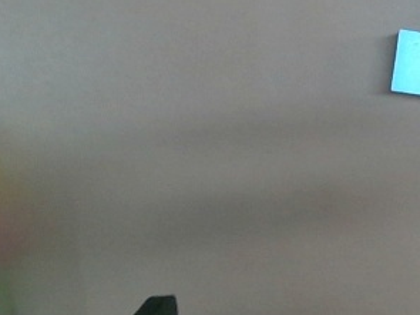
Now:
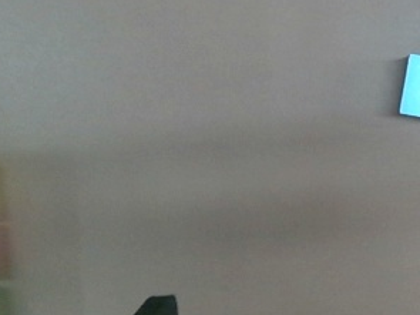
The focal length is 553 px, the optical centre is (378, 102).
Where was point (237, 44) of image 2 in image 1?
[225, 27]
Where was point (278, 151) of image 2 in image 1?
[271, 134]
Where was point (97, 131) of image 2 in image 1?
[89, 120]
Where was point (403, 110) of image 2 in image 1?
[395, 87]
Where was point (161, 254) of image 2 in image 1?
[159, 240]
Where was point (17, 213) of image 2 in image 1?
[15, 203]
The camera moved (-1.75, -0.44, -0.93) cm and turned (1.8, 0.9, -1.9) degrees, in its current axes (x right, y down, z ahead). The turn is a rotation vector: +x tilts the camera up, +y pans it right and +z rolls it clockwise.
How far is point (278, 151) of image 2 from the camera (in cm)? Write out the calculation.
Same point in image 1: (271, 134)
Lens distortion: small
With the camera's turn undone = (271, 134) rotated by (-1.8, -0.9, 1.9) degrees = (260, 148)
Parallax in x = 260 - 278 = -18 px
Pixels from centre = 260 - 378 = -118 px
Depth = (focal length * move right - pixels from centre * move ahead) / parallax = (553 * (-1.75) - (-118) * (-0.93)) / (-18) = (-967.75 - 109.74) / (-18) = -1077.49 / (-18) = 59.9 cm
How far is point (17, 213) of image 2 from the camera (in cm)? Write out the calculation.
Same point in image 1: (15, 203)
Lens distortion: too large to triangulate
Estimated depth ≈ 60.7 cm
